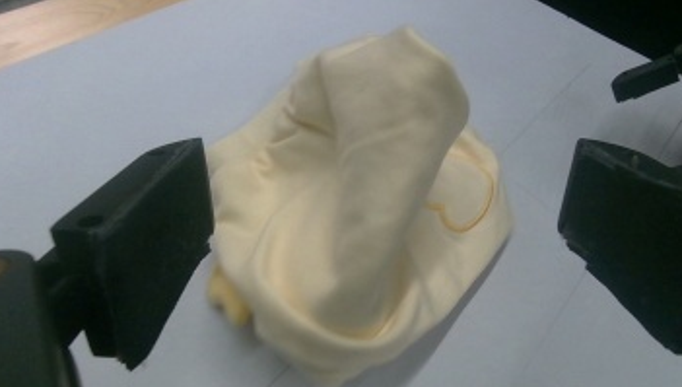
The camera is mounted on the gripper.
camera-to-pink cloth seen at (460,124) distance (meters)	pink cloth not visible
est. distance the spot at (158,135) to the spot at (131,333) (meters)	0.249
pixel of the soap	not in view
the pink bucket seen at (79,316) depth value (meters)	pink bucket not found
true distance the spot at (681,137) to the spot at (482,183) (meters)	0.224
